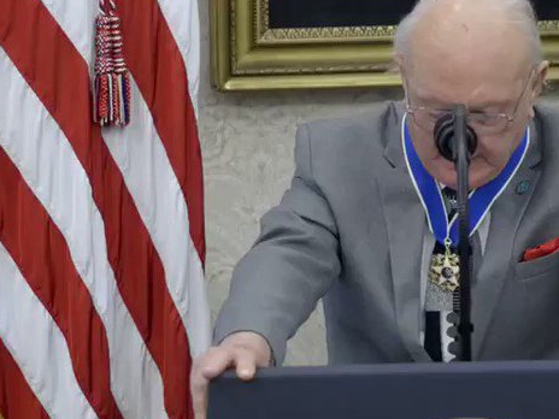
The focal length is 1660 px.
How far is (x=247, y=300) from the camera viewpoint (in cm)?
211

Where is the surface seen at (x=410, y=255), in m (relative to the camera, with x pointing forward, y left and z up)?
(2.40, -0.19, -0.07)

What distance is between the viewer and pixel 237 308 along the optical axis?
2.08 m

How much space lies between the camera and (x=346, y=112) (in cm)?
416

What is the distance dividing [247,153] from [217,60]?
25 centimetres

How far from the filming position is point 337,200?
244 centimetres

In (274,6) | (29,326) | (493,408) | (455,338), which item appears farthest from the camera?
(274,6)

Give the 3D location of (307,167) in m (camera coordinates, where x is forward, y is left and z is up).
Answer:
(2.50, -0.04, 0.06)

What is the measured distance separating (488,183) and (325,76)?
69.5 inches

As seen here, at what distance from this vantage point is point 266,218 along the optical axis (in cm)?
240

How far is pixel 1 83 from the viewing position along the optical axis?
11.2 ft

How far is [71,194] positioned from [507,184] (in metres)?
1.28

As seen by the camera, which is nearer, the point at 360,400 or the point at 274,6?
the point at 360,400

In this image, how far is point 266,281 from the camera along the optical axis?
2.18 meters

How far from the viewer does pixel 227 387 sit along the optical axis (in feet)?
5.81

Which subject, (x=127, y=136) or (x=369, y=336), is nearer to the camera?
(x=369, y=336)

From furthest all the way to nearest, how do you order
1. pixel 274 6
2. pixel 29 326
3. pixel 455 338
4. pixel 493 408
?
1. pixel 274 6
2. pixel 29 326
3. pixel 455 338
4. pixel 493 408

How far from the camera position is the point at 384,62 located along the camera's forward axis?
4135 mm

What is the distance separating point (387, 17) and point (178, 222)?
35.5 inches

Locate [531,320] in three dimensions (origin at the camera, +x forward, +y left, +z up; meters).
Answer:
(2.41, -0.37, -0.16)

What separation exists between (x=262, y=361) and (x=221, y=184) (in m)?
2.32

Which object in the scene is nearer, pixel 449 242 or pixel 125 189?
pixel 449 242

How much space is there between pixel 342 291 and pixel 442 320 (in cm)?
17
